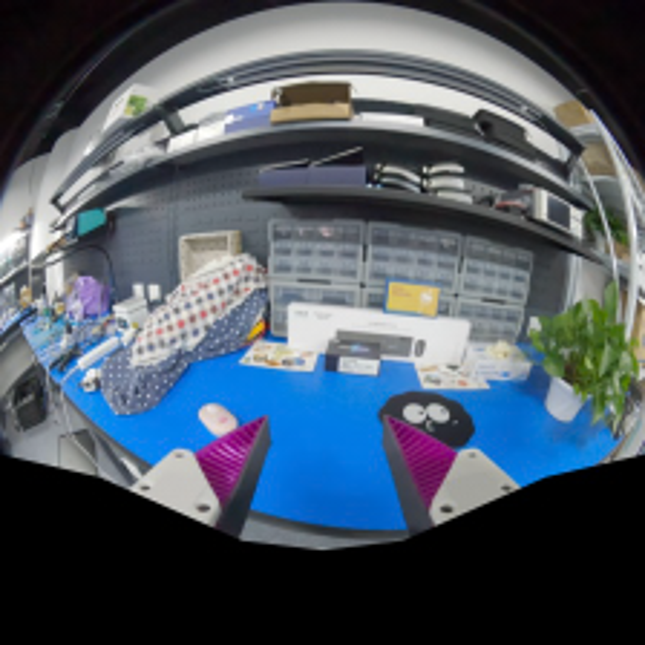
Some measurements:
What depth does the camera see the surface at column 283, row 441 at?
Around 419 mm.
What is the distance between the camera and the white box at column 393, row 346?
Somewhere near 707 mm.
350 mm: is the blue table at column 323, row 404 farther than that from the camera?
yes
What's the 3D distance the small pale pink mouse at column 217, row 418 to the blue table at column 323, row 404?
Around 228 mm, point to point.
